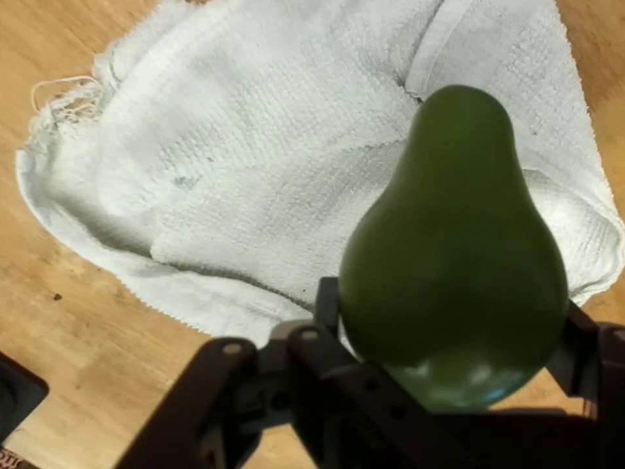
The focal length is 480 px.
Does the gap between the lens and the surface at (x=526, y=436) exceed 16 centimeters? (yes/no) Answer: no
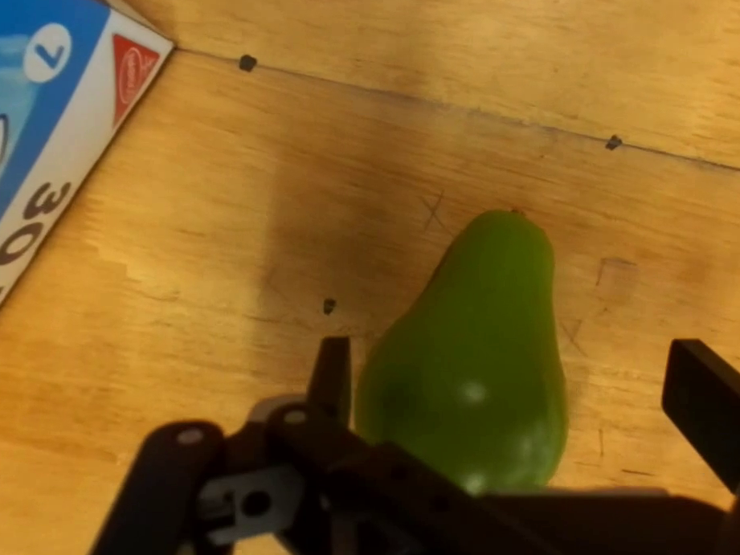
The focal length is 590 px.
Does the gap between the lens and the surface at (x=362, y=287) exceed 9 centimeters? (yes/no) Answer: yes
